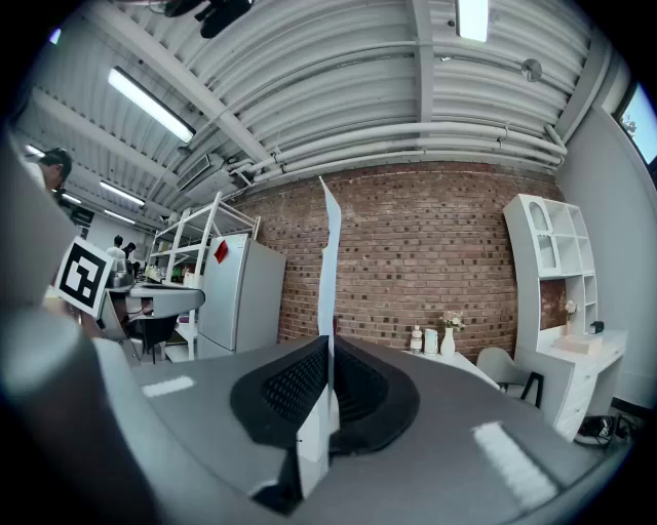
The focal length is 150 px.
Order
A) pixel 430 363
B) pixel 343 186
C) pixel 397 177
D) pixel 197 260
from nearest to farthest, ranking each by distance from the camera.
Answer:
pixel 430 363 < pixel 197 260 < pixel 397 177 < pixel 343 186

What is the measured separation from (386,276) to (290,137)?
189.7 centimetres

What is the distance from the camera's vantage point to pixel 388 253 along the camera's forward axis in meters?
1.256

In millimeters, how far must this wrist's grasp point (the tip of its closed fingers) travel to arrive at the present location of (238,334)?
1164

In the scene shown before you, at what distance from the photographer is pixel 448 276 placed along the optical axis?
1.045 metres

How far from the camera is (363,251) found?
133.3 centimetres

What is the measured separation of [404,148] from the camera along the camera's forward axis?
48.75 inches

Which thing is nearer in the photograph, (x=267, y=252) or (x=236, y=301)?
(x=236, y=301)

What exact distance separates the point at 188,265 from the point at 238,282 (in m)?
2.096

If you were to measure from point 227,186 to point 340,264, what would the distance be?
2.121m

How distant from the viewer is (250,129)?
1435 mm

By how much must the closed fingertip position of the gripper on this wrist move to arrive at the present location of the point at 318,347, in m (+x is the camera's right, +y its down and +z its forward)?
(-0.001, 0.003, -0.016)

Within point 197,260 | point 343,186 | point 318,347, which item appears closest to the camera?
point 318,347

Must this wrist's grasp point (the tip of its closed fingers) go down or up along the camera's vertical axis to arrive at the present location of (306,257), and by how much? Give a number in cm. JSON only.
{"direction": "up", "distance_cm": 7.2}

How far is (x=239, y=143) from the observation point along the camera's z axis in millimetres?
1407

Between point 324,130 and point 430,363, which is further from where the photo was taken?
point 324,130

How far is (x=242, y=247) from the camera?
3.335 ft

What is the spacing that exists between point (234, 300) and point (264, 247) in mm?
487

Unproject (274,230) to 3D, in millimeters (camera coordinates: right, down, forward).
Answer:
(-679, -355, 1772)

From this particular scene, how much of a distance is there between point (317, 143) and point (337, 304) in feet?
4.956

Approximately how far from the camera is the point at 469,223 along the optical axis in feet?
3.449

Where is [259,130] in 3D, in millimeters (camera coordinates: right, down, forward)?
(-878, -1573, 1458)

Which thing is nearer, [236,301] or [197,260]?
[236,301]

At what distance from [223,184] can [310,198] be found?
1.495m

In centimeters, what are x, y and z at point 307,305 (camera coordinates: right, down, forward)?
(-22.3, 42.3, 140.2)

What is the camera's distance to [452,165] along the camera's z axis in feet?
3.943

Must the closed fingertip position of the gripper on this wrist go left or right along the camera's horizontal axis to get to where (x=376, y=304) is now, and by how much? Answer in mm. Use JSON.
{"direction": "right", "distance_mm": 369}
